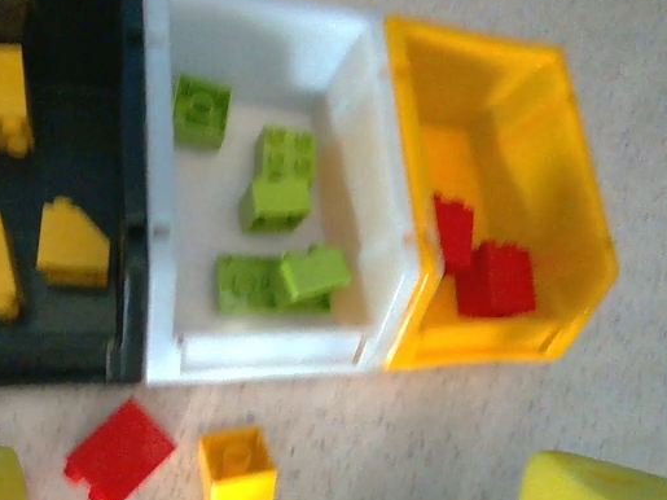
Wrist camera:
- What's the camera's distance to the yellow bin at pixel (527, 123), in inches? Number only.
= 12.1
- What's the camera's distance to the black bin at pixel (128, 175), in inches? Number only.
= 8.0
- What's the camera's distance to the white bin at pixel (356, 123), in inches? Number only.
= 10.5
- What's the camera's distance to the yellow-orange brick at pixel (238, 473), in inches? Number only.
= 9.3
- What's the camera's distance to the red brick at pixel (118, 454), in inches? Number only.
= 8.6
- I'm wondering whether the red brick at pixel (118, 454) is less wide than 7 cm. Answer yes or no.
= Yes.
